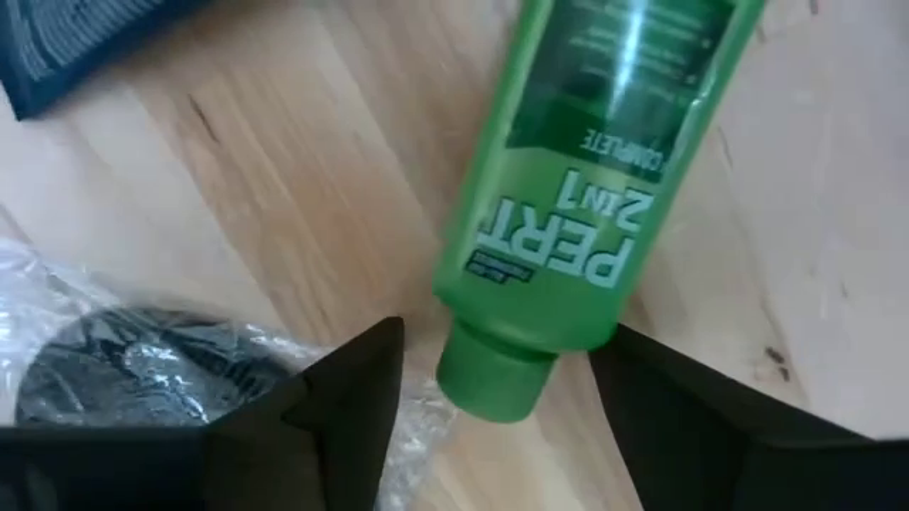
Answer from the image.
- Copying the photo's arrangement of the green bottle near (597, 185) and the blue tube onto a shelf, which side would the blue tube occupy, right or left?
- left
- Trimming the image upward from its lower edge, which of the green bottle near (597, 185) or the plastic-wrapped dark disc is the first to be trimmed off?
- the plastic-wrapped dark disc
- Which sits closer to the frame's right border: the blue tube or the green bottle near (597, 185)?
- the green bottle
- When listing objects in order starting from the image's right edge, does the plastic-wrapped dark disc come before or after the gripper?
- after
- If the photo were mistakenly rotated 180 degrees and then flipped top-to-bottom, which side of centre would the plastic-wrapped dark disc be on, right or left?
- right
